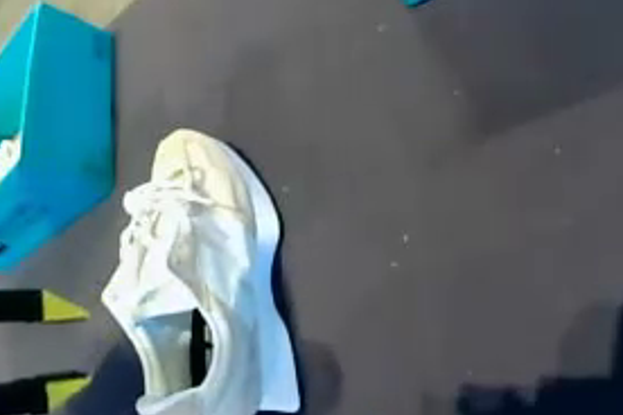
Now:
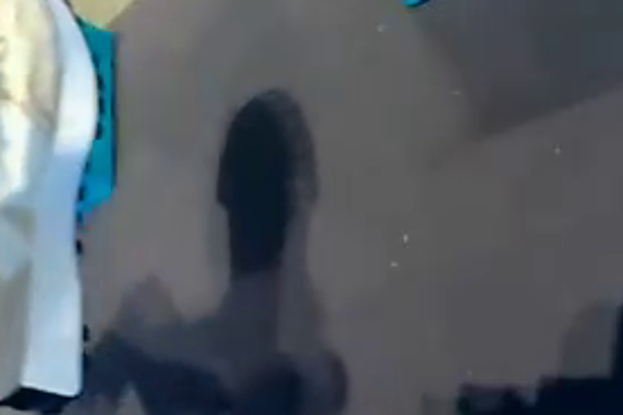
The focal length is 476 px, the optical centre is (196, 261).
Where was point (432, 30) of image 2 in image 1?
[432, 30]
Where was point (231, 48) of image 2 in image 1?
[230, 48]
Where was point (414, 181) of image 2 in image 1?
[413, 182]
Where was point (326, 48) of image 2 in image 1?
[325, 48]
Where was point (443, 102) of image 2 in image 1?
[442, 103]
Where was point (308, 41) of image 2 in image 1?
[307, 42]
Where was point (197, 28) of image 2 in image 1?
[196, 28]
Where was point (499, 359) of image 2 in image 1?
[499, 361]
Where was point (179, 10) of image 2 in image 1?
[178, 10]
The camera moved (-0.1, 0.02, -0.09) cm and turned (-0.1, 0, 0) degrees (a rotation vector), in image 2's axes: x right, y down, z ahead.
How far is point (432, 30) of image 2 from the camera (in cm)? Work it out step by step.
Same point in image 1: (432, 30)
Lens distortion: too large to triangulate
Depth by eye: about 32.3 cm
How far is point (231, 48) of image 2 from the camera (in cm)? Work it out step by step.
Same point in image 1: (230, 48)
Lens distortion: too large to triangulate
Depth by eye: about 49.3 cm
